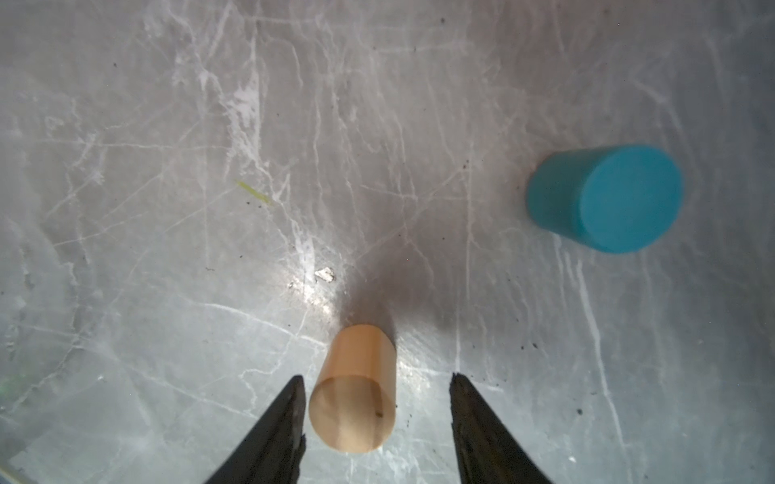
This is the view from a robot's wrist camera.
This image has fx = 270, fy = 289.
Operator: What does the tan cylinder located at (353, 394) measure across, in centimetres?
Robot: ~2.8 cm.
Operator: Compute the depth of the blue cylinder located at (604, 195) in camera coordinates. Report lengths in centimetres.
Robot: ~7.4 cm.
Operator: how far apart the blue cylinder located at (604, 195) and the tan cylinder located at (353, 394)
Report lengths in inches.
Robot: ~3.7 in.
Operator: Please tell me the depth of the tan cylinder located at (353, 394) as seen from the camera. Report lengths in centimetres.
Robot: ~9.1 cm.
